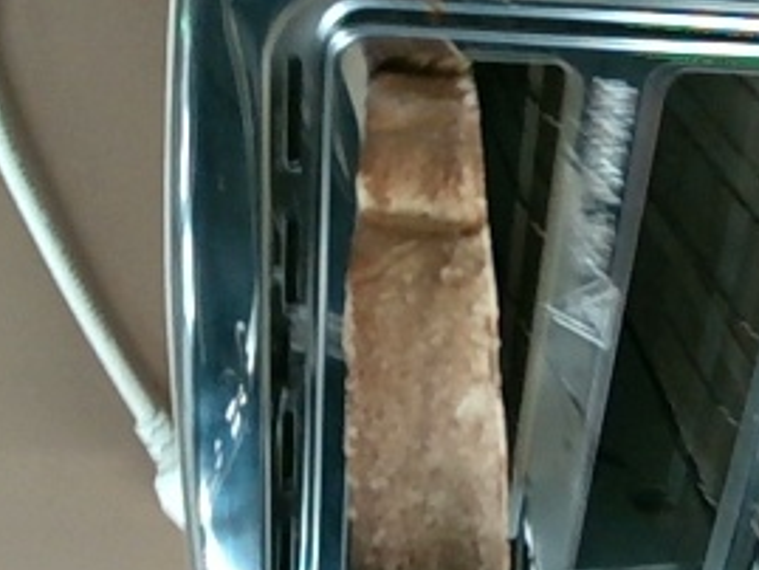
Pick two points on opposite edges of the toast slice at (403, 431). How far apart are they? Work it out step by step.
Physical size ≈ 1.9 cm
Endpoints: (344, 433), (505, 429)
Apparent size = √((505 - 344)² + (433 - 429)²) = 161 px
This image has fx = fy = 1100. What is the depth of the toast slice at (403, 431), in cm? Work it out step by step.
Distance = focal length · physical size / apparent size = 1100 · 1.9 / 161 = 13.0 cm
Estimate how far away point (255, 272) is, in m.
0.201
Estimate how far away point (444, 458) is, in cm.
12.6
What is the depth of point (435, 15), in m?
0.184
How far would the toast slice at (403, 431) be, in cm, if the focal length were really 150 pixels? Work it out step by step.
Distance = focal length · physical size / apparent size = 150 · 1.9 / 161 = 1.8 cm
